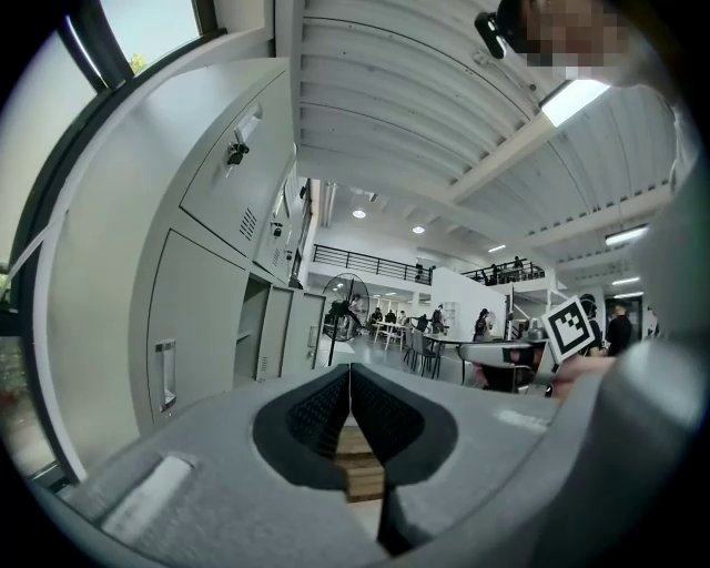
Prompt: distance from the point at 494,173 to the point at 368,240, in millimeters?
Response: About 4149 mm, straight-line.

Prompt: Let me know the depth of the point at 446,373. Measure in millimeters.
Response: Maybe 2843 mm.

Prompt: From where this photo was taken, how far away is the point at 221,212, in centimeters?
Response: Somewhere near 24.5 cm.

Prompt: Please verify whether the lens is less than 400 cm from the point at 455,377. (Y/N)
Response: Y.

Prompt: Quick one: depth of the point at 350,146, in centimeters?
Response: Somewhere near 147.3 cm.

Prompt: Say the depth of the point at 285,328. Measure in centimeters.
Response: About 67.3 cm.

